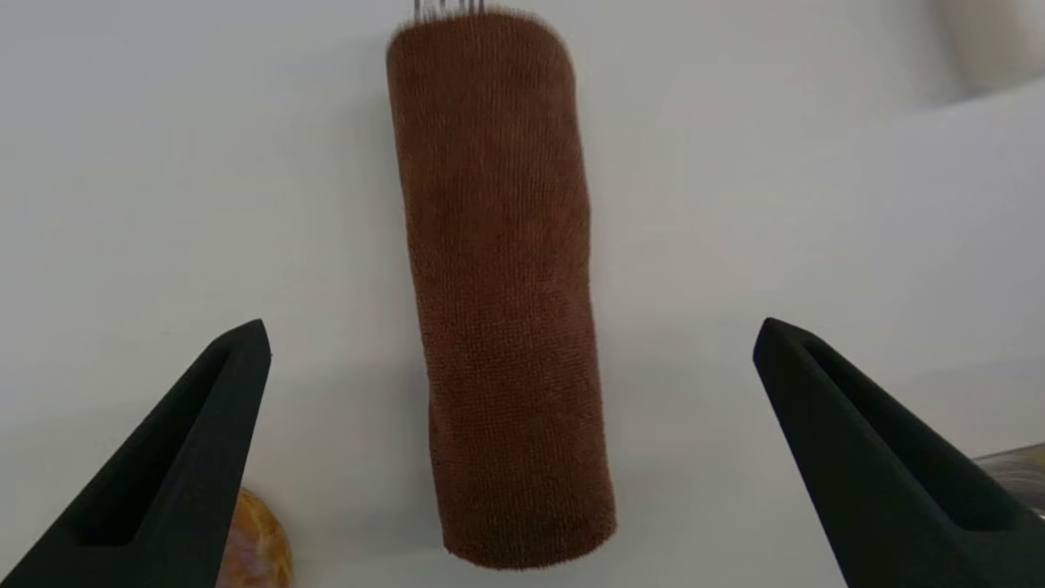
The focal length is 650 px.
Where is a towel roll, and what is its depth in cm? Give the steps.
Position in the image: (503, 291)
Opposite edges: (415, 291), (589, 271)
Span in pixels = √((589 − 415)² + (291 − 271)²) = 175 px
True span ≈ 5.7 cm
Distance from the camera = focal length × true span / span in pixels = 650 × 5.7 / 175 = 21.2 cm
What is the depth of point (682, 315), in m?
0.240
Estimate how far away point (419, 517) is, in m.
0.248
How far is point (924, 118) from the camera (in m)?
0.229
